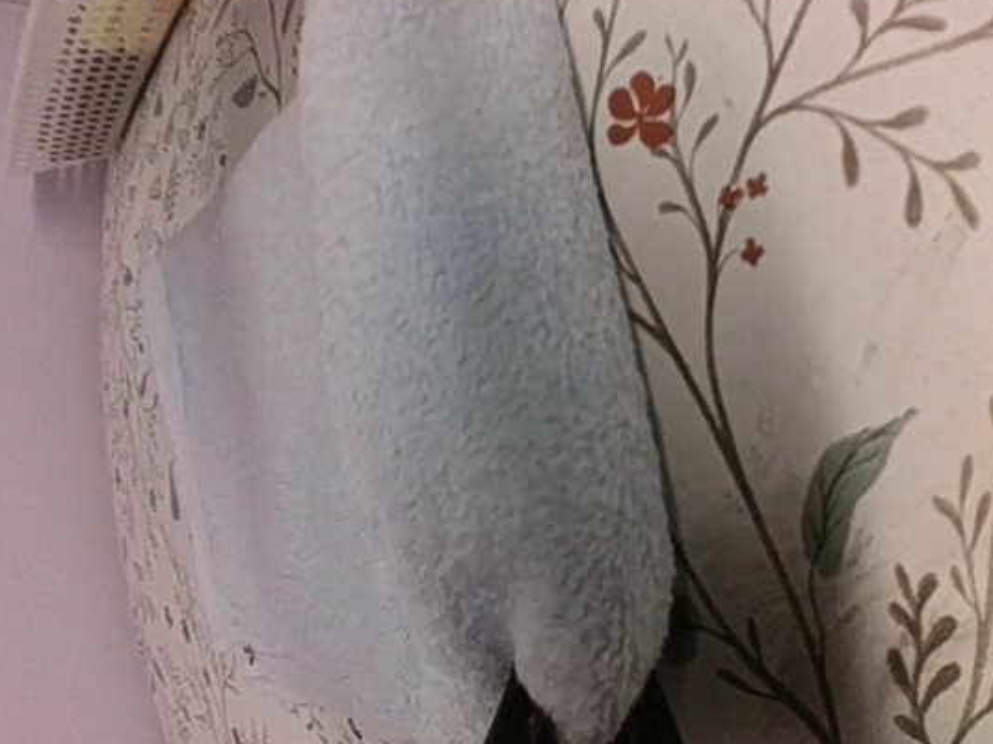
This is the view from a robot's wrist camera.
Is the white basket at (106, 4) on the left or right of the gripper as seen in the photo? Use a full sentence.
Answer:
With respect to the fingers, the white basket at (106, 4) is located on the left.
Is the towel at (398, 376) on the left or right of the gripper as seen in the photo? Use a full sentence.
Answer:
With respect to the fingers, the towel at (398, 376) is located on the left.
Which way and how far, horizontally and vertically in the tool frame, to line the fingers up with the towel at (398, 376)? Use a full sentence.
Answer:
To line the gripper up with the towel at (398, 376) in its own frame, it should move 3.6 centimetres to the left and 3.4 centimetres up.
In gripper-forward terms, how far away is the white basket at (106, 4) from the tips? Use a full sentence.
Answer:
Counting only the direction the gripper points, the white basket at (106, 4) is ahead of the jaw tips by 27.5 centimetres.
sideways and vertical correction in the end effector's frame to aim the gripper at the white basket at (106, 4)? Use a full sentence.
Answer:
The alignment correction needed for the white basket at (106, 4) in the end effector's frame is 29.3 centimetres to the left and 17.2 centimetres up.
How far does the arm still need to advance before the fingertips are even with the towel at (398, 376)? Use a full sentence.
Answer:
To be level with the towel at (398, 376), the gripper must still advance 4.5 centimetres.
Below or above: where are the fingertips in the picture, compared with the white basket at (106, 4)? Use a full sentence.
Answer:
The fingertips appear below the white basket at (106, 4) in the picture.
